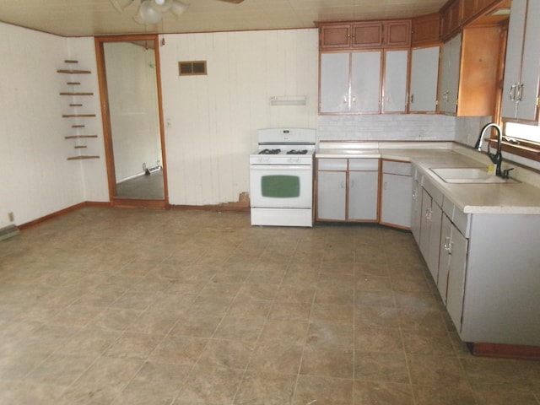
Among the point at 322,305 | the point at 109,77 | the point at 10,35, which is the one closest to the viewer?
the point at 322,305

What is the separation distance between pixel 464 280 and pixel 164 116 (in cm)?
459

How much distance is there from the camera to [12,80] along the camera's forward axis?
5.03 m

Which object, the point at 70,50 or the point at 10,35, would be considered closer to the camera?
the point at 10,35

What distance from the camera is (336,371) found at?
2.41 m

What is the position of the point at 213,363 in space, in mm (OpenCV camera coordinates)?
(-315, 903, 2512)

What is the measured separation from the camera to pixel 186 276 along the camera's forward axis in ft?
12.4

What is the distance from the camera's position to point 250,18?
16.0 feet

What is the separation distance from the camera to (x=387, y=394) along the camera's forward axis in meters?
2.21

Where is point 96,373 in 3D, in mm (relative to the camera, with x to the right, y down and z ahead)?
(-942, 928, 2430)

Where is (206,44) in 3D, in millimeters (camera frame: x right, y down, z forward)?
(-810, -2011, 5684)

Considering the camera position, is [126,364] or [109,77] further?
[109,77]

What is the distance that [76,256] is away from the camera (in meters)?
4.33

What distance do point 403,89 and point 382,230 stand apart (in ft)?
5.26

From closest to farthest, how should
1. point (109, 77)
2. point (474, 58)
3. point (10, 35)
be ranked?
point (474, 58) → point (10, 35) → point (109, 77)

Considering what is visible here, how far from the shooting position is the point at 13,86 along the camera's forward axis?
16.6 feet

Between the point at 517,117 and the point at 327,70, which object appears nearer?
the point at 517,117

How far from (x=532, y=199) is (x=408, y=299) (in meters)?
1.14

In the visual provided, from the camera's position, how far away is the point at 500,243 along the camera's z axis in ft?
7.91

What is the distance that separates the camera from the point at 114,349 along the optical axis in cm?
266

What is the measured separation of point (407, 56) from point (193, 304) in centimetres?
358

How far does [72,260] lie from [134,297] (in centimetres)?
119

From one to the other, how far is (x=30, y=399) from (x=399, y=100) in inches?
174
